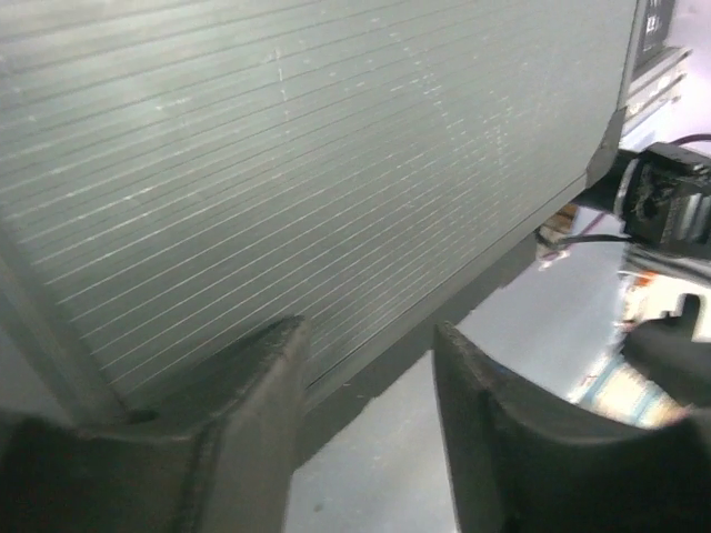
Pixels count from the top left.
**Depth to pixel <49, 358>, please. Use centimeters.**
Depth: 11.1 cm.

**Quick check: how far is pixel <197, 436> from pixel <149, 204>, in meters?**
Approximately 0.070 m.

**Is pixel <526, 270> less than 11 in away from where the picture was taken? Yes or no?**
No.

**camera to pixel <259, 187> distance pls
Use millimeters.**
Approximately 132 mm.

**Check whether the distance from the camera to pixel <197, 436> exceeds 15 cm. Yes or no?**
No.

